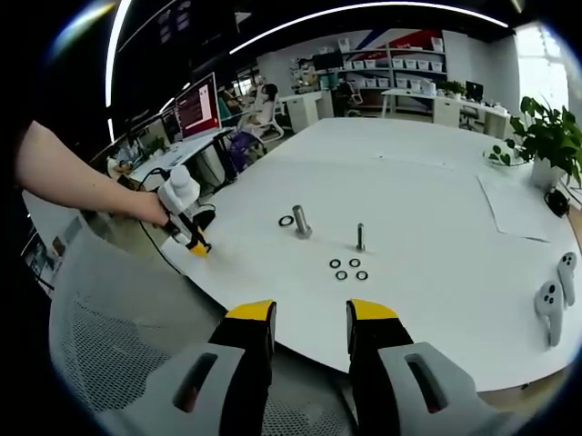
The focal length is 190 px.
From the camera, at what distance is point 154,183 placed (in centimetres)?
151.2

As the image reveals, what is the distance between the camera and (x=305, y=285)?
0.971 ft

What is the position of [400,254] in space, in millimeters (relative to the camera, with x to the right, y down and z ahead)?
(164, 63, 296)

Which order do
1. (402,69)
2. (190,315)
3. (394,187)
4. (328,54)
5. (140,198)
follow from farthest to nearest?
(402,69)
(328,54)
(394,187)
(190,315)
(140,198)

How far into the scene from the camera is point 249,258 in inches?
14.44

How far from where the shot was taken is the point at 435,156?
529mm

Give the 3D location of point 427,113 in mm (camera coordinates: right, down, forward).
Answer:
(3138, -2667, 3599)

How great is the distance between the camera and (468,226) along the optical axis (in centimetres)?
29.2

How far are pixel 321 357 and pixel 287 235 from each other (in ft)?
0.81

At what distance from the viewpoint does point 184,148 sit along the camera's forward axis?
2.164 ft

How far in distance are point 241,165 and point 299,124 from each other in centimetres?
193.1

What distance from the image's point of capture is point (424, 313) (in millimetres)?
208

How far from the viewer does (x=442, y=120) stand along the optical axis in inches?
77.94

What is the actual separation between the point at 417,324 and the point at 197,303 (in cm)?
37.9

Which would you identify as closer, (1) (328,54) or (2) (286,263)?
(2) (286,263)

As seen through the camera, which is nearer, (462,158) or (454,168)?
(454,168)

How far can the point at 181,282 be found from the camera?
1.150 feet

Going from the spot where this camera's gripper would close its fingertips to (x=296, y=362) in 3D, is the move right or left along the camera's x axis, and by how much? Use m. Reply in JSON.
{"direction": "left", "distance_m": 0.022}

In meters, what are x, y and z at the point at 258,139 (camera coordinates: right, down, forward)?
(-0.574, -0.993, 2.242)

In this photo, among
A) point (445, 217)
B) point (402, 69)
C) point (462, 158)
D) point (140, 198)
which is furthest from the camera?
point (402, 69)

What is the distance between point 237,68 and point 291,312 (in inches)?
251.37

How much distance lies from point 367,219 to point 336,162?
0.960ft

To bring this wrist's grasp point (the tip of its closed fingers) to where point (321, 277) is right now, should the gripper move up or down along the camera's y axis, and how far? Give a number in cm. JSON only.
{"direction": "down", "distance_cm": 4.1}

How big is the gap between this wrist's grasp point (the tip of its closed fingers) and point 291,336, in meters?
0.16

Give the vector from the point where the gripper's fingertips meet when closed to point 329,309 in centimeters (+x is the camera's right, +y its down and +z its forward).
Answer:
(2.6, 7.7, 12.8)

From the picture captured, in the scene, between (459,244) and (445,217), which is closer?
(459,244)

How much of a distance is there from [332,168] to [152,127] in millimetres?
5399
